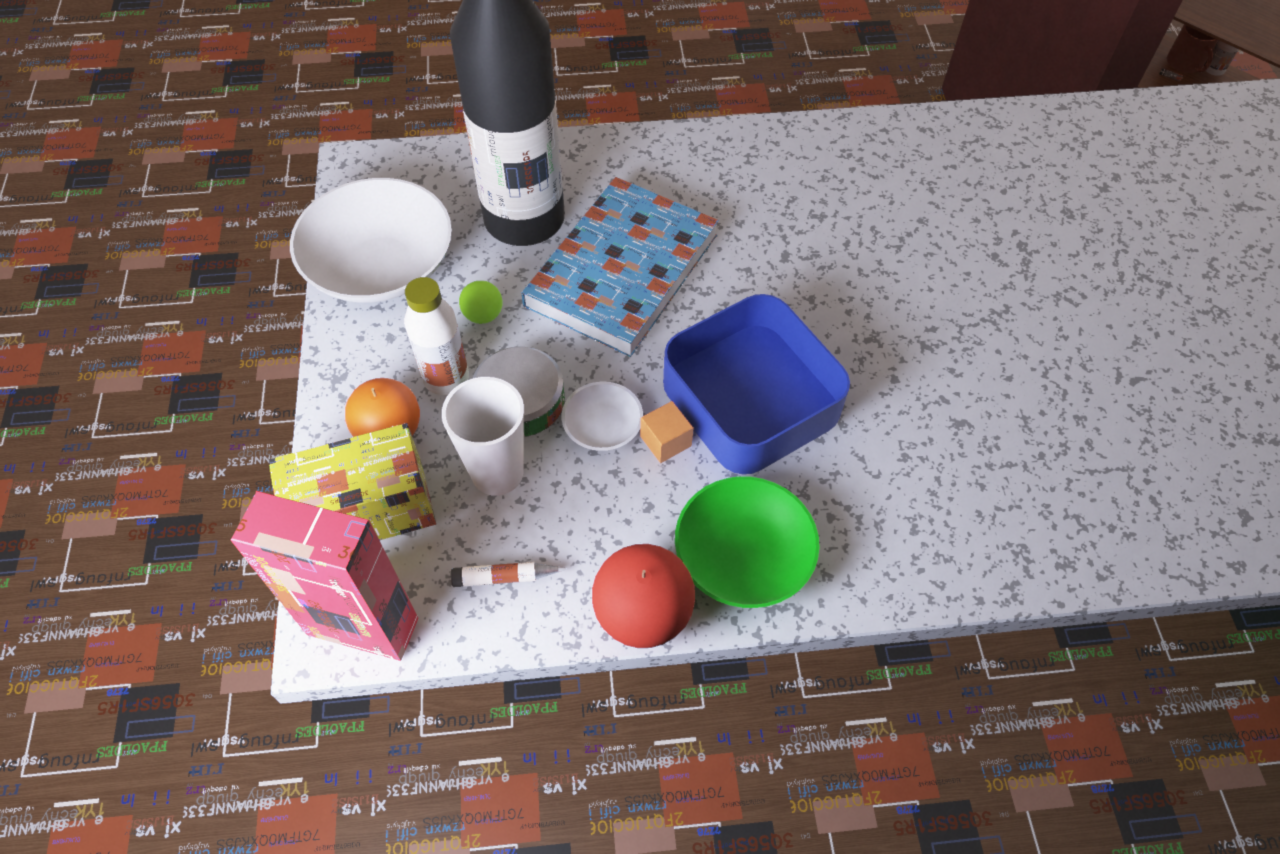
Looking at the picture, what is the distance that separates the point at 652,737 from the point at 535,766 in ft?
0.607

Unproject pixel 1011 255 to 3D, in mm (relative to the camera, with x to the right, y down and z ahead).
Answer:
(391, -181, 1068)

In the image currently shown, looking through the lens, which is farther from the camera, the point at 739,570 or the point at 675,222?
the point at 675,222

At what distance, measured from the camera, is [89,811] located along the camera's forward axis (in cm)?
151.8

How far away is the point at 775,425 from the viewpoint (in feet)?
3.128

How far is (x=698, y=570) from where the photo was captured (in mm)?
866

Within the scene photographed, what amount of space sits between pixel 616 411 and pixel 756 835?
849 mm

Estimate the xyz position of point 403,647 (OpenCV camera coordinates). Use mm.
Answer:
(-194, 181, 833)

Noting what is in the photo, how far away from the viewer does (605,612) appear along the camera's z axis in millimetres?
798

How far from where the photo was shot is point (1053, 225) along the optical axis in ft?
3.579

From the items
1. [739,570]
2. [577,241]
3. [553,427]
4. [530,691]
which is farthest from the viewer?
[530,691]

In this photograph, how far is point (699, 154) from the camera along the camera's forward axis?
1.144 m

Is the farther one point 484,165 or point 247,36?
point 247,36

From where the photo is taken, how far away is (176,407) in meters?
1.893

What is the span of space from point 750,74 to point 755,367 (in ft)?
5.260

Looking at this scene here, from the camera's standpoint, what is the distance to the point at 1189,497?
36.18 inches

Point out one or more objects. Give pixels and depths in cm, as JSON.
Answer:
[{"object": "bottle", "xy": [434, 337], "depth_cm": 89.6}, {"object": "box", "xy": [361, 480], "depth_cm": 84.3}]

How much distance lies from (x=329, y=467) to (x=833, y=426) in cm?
45.5
